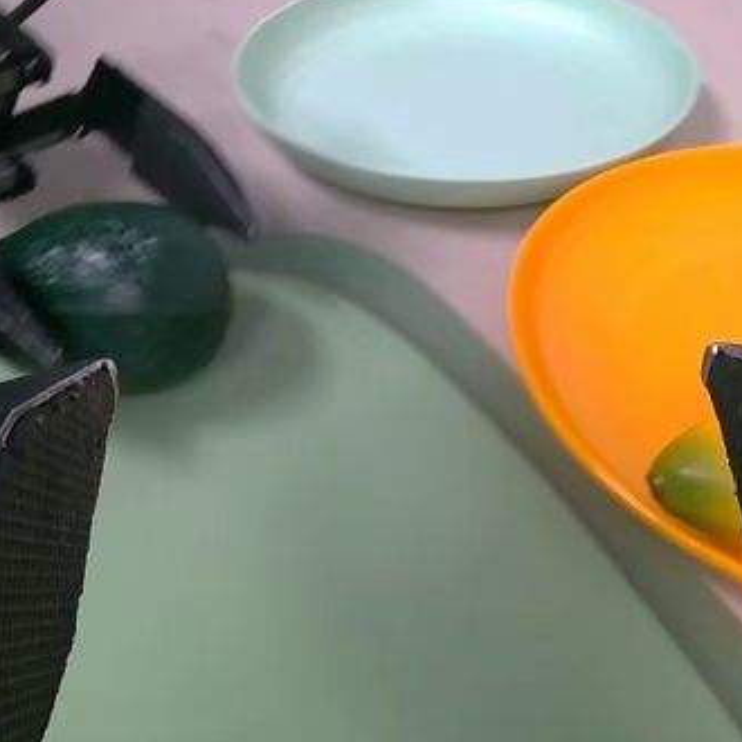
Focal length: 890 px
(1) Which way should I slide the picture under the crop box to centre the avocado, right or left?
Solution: right
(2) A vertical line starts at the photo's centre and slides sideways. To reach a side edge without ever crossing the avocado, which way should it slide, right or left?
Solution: right
